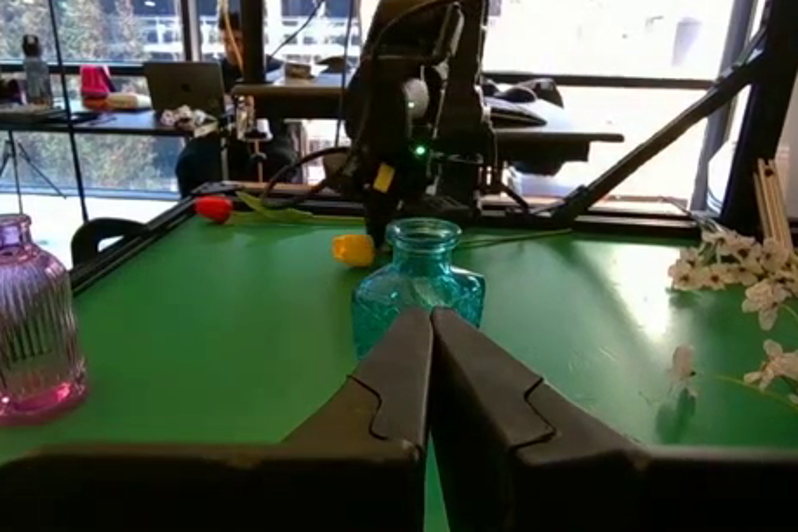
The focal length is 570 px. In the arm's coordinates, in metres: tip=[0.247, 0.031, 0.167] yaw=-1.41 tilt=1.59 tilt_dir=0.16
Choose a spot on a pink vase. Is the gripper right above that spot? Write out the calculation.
Pink vase: at (16, 289)
Where the gripper would land: below the image
Offset right in the image ~ -0.230 m
Offset up in the image ~ 0.216 m
Image right, in the arm's axes = (cos(yaw), sin(yaw)) = (cos(-1.41), sin(-1.41)) = (0.160, -0.987)
Image up, in the arm's axes = (-sin(yaw), cos(yaw)) = (0.987, 0.160)
Move = offset right * image right + offset up * image up = -0.230 * (0.160, -0.987) + 0.216 * (0.987, 0.160) = (0.176, 0.262) m
Target = tip + move = (0.247, 0.031) + (0.176, 0.262) = (0.423, 0.293) m
Distance to move = sqrt(0.176**2 + 0.262**2) = 0.316 m
Lined up (within 0.02 m)? 0.316 >= 0.02, so no
